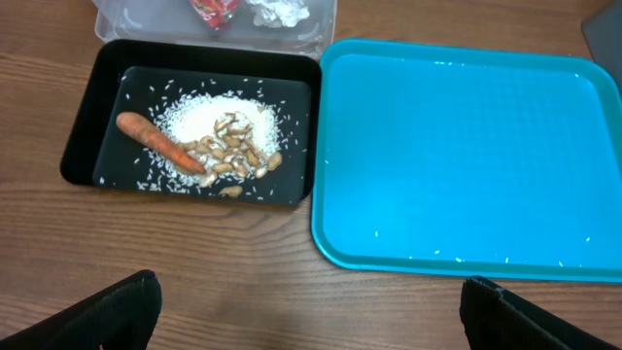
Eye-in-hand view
> Calculate the end-effector-frame translation, excluding approach, that aligns the gripper with the black tray at pixel (123, 53).
The move is 235 mm to the left and 37 mm up.
> What forward advance puts the fingertips level with the black tray at pixel (123, 53)?
346 mm or so.
> Checking alignment with the carrot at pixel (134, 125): does the arm go left or right?
Easy: left.
> how far do the fingers have to go forward to get to the carrot
The carrot: 277 mm.
